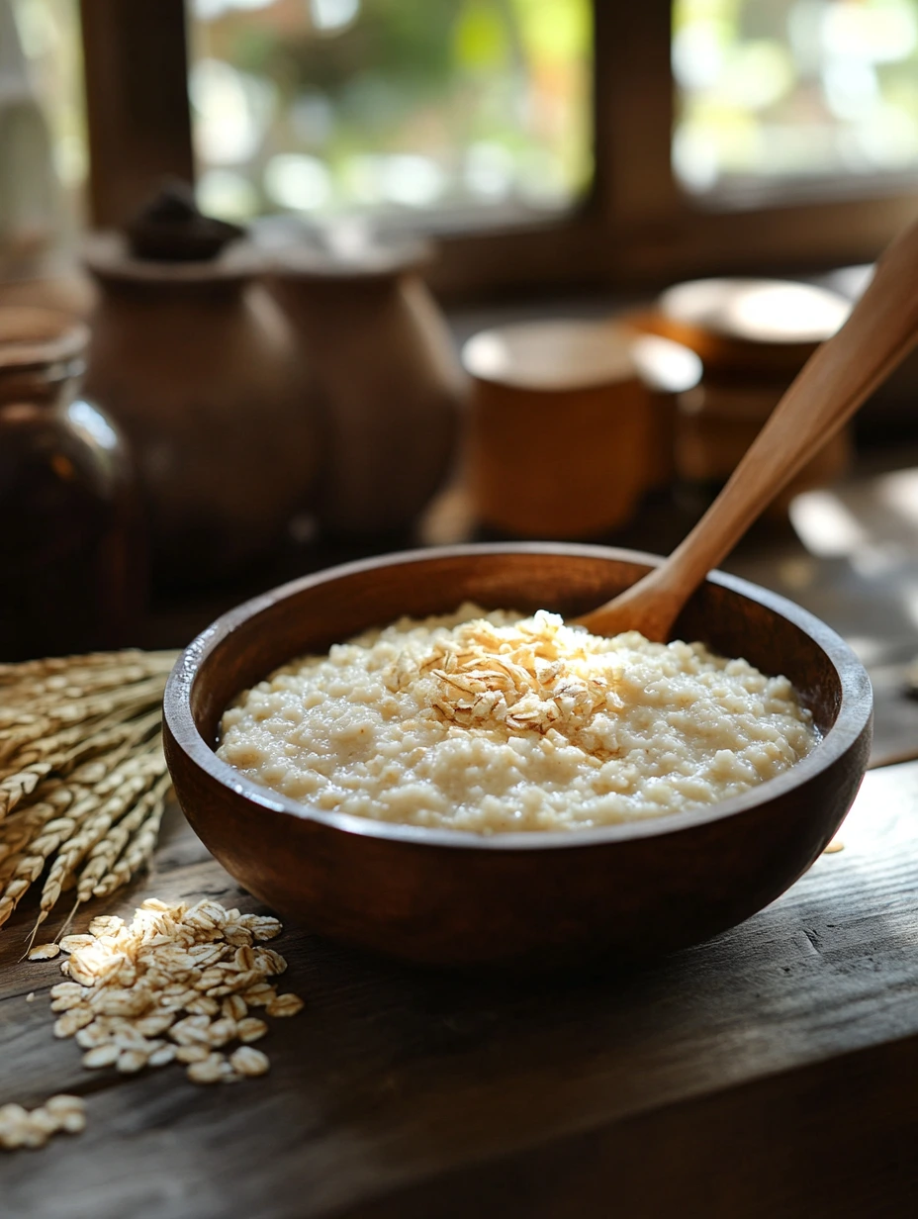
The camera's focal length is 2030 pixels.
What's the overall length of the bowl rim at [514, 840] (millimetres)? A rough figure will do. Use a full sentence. The object referred to as the bowl rim at [514, 840] is roughly 175 millimeters long.
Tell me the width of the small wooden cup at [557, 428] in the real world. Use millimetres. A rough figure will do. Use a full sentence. The small wooden cup at [557, 428] is approximately 70 millimeters in width.
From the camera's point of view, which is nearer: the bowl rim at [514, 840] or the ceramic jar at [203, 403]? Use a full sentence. Of the bowl rim at [514, 840] and the ceramic jar at [203, 403], nearest the camera position is the bowl rim.
